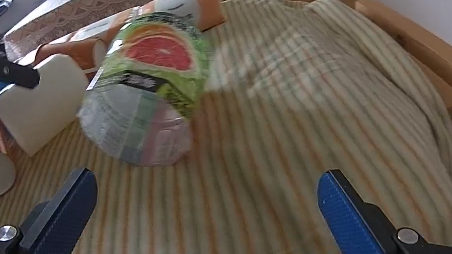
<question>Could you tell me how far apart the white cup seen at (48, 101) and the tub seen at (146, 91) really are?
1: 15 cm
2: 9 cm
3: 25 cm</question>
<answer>1</answer>
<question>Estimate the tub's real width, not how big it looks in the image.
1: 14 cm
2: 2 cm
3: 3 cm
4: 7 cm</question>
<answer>4</answer>
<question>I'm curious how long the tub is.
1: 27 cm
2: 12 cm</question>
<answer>2</answer>
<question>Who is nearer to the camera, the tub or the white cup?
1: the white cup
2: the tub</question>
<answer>2</answer>
